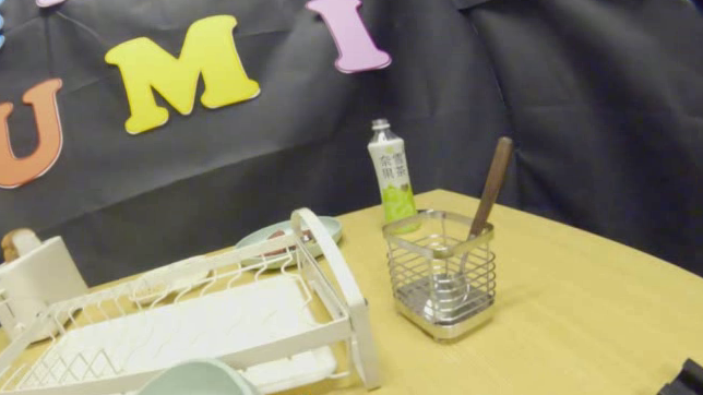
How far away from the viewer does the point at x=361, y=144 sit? 914 mm
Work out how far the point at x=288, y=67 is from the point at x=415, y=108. 361 mm
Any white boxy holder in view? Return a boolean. True
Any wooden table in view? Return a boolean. True
